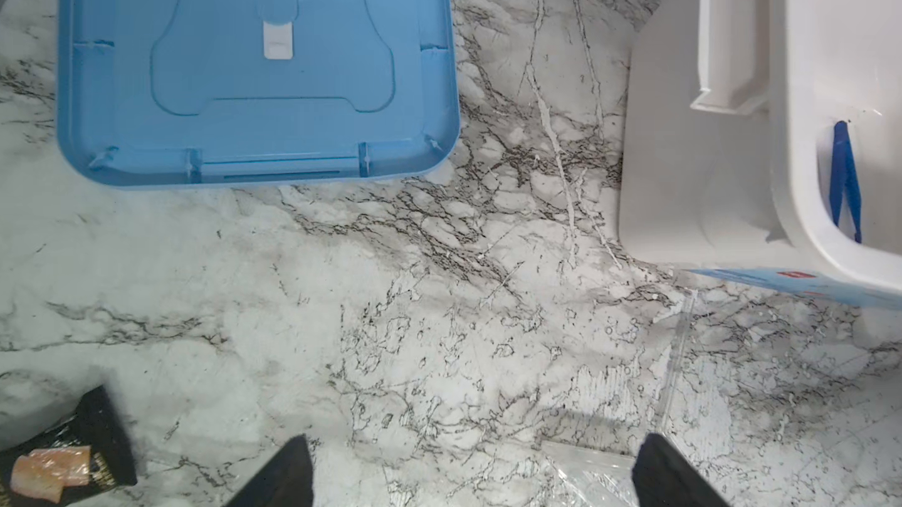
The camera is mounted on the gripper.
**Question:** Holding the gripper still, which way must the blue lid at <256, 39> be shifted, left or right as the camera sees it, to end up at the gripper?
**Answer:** right

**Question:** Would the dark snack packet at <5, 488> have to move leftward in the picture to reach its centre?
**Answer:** no

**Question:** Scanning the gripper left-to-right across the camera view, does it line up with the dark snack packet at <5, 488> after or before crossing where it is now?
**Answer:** before

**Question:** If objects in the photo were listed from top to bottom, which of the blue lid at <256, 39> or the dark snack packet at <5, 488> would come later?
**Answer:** the dark snack packet

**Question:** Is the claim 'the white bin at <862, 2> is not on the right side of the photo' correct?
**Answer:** no

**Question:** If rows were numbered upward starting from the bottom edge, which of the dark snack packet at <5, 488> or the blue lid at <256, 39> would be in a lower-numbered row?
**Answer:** the dark snack packet

